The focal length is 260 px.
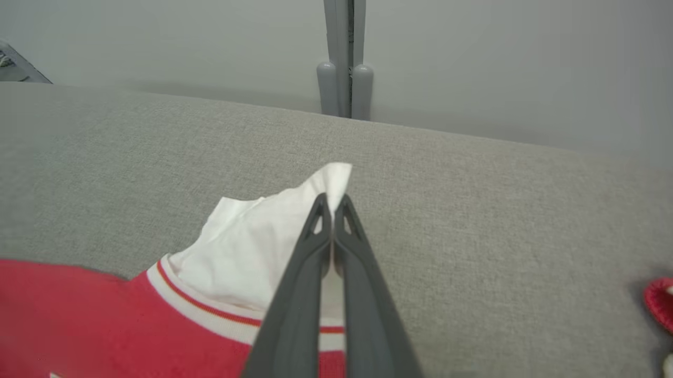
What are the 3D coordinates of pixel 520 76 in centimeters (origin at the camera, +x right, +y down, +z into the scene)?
(30.6, -17.9, 41.3)

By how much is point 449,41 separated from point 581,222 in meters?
0.33

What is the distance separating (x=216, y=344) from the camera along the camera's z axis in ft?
0.45

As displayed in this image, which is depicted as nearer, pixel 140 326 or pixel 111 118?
pixel 140 326

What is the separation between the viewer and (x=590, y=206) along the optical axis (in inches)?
7.64

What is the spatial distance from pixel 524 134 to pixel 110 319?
645mm

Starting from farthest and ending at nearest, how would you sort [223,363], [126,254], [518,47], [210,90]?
[210,90] > [518,47] > [126,254] > [223,363]

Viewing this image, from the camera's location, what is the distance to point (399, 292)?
0.524 feet

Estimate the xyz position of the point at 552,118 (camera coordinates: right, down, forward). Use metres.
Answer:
(0.397, -0.123, 0.455)

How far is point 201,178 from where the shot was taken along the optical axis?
0.21 meters

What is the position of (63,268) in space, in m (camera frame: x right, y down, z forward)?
(-0.188, 0.058, 0.170)

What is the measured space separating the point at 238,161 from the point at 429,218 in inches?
6.44

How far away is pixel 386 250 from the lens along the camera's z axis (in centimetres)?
17.5

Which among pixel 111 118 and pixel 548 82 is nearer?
pixel 111 118

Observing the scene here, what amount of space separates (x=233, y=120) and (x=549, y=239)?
0.29 m

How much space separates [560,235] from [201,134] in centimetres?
31.3

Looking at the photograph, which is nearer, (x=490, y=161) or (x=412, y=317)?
(x=412, y=317)

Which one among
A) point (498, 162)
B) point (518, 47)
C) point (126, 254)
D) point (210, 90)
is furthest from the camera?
point (210, 90)

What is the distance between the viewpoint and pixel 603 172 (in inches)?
8.54

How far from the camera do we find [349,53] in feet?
1.58

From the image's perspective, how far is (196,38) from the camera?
0.51 metres

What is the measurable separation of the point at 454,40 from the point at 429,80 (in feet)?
0.25

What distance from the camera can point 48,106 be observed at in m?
0.29
